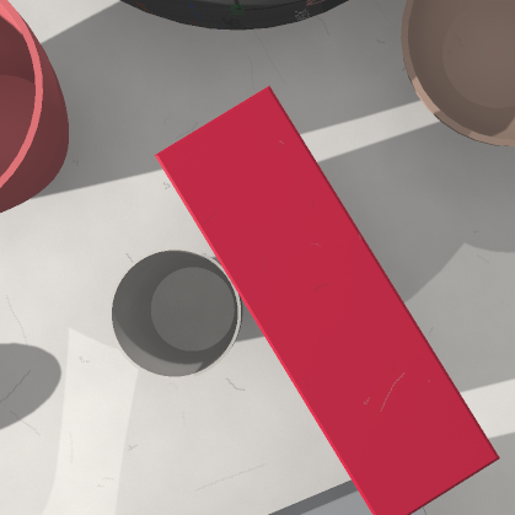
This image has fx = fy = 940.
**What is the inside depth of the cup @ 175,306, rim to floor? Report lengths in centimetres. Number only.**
6.0

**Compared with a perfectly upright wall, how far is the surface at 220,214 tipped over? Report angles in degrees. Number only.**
90

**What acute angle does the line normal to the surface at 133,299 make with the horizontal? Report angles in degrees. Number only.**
6

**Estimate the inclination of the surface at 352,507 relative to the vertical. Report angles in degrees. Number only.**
90

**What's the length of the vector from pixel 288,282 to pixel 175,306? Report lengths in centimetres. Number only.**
19.6

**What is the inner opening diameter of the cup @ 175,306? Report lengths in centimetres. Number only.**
5.0

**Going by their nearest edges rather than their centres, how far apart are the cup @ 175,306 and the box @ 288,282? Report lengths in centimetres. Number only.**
0.7

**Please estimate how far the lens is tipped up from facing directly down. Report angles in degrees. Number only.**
3

